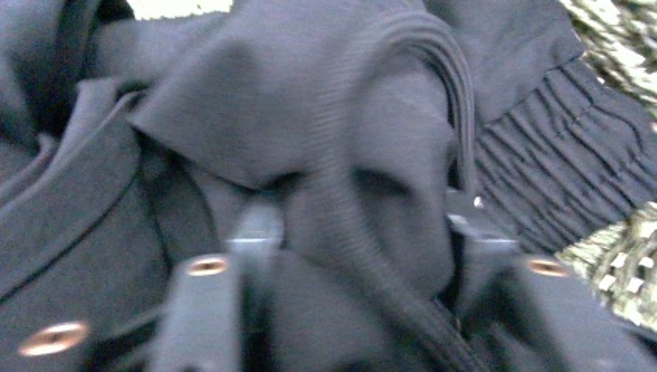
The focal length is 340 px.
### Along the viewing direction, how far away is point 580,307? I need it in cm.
5.9 centimeters.

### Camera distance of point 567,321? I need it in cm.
5.7 centimeters.

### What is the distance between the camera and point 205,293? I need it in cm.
6.2 centimeters.

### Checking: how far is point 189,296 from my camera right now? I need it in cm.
6.1 centimeters.

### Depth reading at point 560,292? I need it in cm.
6.3 centimeters.

